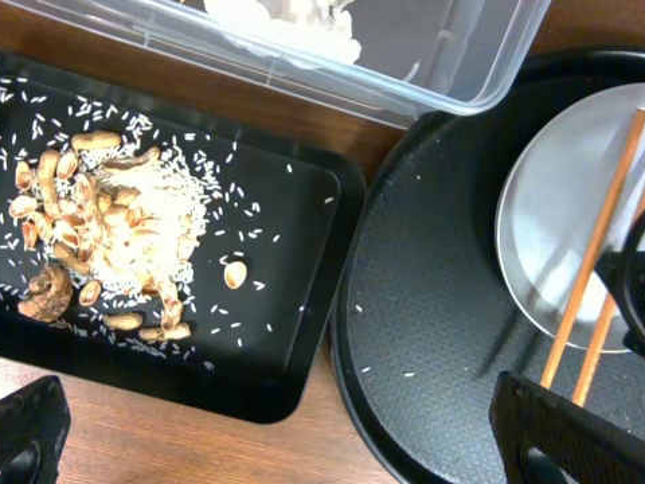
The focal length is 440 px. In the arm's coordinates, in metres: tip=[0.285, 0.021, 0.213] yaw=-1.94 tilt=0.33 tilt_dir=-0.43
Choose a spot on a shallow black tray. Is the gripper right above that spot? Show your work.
Shallow black tray: pixel (247, 387)
Spot straight below the gripper: (275, 250)
Offset right in the image ~ -0.020 m
Offset up in the image ~ -0.105 m
Image right, in the arm's axes = (cos(yaw), sin(yaw)) = (cos(-1.94), sin(-1.94)) = (-0.361, -0.933)
Image up, in the arm's axes = (-sin(yaw), cos(yaw)) = (0.933, -0.361)
Move = offset right * image right + offset up * image up = -0.020 * (-0.361, -0.933) + (-0.105) * (0.933, -0.361) = (-0.091, 0.057) m
Goal = tip + move = (0.285, 0.021) + (-0.091, 0.057) = (0.194, 0.078) m
Length of the move = sqrt((-0.091)**2 + 0.057**2) = 0.107 m
Lined up (within 0.02 m)? 0.107 >= 0.02, so no
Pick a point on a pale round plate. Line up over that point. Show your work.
Pale round plate: pixel (558, 180)
Spot straight below the gripper: (275, 250)
Offset right in the image ~ 0.203 m
Offset up in the image ~ 0.053 m
Image right, in the arm's axes = (cos(yaw), sin(yaw)) = (cos(-1.94), sin(-1.94)) = (-0.361, -0.933)
Image up, in the arm's axes = (-sin(yaw), cos(yaw)) = (0.933, -0.361)
Move = offset right * image right + offset up * image up = 0.203 * (-0.361, -0.933) + 0.053 * (0.933, -0.361) = (-0.024, -0.209) m
Goal = tip + move = (0.285, 0.021) + (-0.024, -0.209) = (0.261, -0.188) m
Length of the move = sqrt((-0.024)**2 + (-0.209)**2) = 0.210 m
Lined up before the move (within 0.02 m)? 0.210 >= 0.02, so no
